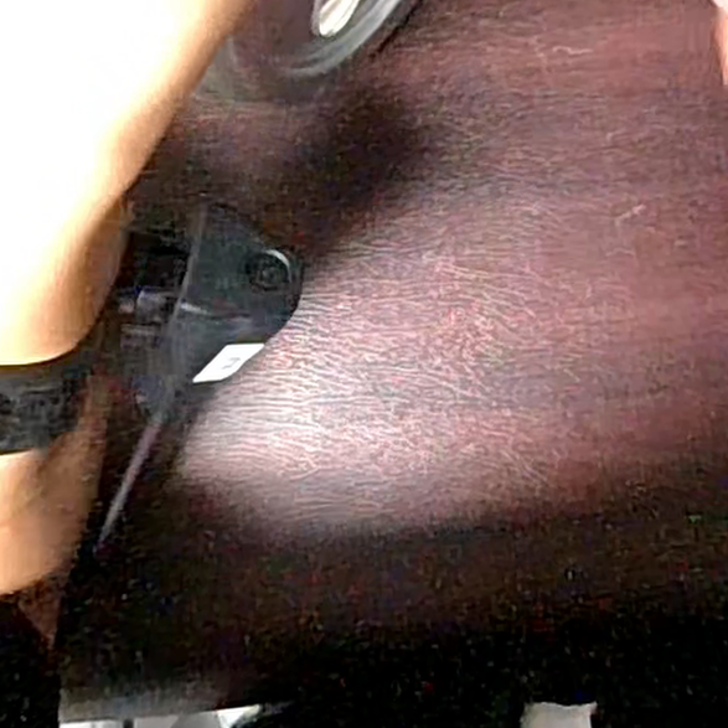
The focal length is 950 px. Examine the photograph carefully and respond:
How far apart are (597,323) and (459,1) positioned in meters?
0.139

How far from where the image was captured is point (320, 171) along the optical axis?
0.370 metres

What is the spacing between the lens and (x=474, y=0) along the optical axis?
365mm

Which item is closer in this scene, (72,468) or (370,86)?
(72,468)

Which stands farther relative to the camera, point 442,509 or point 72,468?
point 442,509

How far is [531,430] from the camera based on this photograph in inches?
14.51

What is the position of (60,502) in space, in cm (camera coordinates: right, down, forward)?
(-9.1, 4.1, 30.5)

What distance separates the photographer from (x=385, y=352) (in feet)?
1.232

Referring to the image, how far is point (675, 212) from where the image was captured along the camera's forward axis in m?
0.363

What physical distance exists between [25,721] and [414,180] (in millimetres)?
224

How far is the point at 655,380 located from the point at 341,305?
12.6 cm

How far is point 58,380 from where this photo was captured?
23.6cm

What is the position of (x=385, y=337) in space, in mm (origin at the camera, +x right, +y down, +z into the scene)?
(9, -11, 375)

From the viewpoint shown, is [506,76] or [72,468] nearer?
[72,468]

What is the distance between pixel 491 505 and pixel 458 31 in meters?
0.187

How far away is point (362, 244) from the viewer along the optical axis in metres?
0.375

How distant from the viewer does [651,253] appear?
36.4 centimetres

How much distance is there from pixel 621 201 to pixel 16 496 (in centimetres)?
23.7

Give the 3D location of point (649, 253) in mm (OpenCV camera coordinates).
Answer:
(113, -44, 364)

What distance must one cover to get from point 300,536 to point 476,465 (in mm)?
75

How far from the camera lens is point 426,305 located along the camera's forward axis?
14.70 inches
